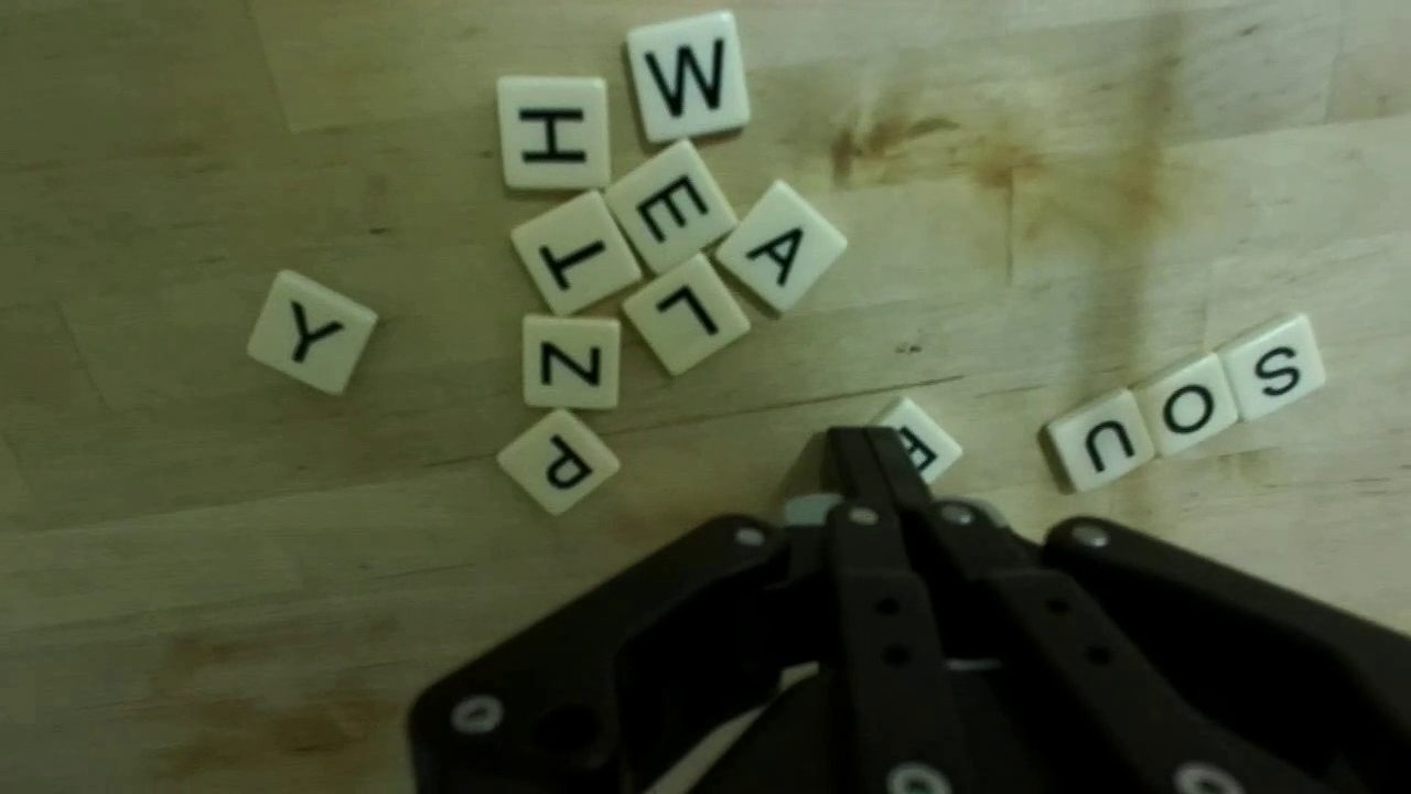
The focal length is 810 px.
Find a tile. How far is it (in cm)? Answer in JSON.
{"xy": [311, 334], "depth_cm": 15.3}
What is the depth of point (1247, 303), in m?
0.17
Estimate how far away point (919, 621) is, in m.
0.09
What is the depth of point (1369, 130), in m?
0.16
